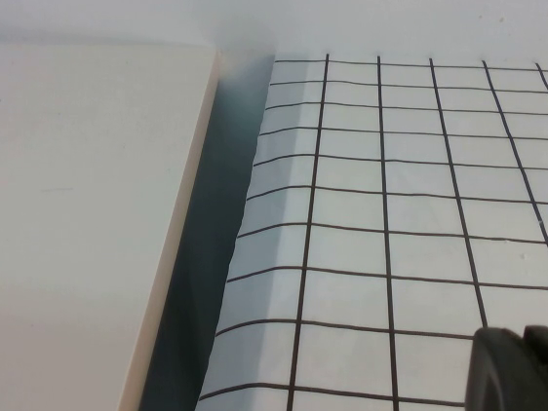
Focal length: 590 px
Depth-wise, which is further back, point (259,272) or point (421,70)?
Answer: point (421,70)
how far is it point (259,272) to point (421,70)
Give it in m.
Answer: 0.318
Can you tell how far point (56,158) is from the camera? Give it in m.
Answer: 0.456
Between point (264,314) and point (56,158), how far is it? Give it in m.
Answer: 0.212
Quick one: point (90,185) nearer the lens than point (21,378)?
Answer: Nope.
